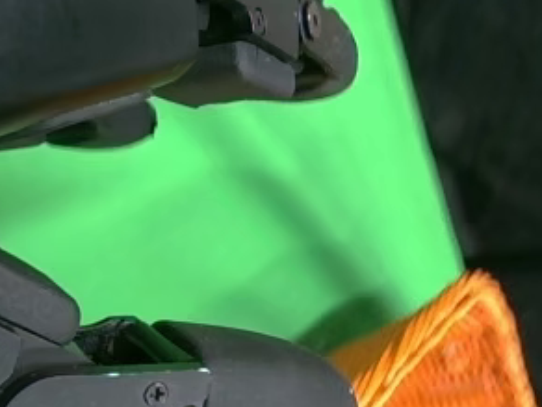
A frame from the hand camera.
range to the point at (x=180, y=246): 337 mm.
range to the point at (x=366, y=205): 463 mm.
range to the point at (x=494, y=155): 796 mm.
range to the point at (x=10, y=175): 272 mm.
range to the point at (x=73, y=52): 73 mm.
